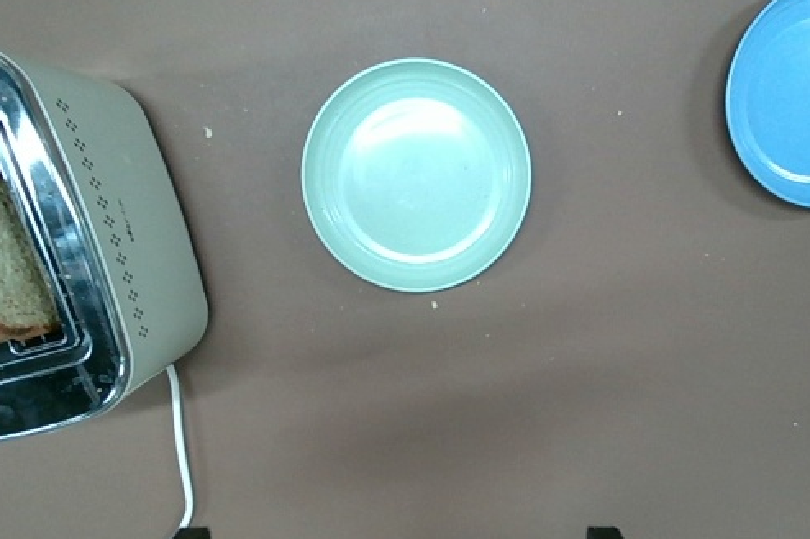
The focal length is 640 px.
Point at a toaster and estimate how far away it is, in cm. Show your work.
Location: (69, 144)
Endpoints: (59, 69), (59, 426)
Size in the image = 426 - 69 = 357 px
Real size ≈ 24.2 cm
Distance from the camera = focal length × real size / size in the image = 640 × 24.2 / 357 = 43.4 cm
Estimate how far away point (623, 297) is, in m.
0.598
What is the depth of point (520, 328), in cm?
60.1
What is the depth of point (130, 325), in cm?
42.7
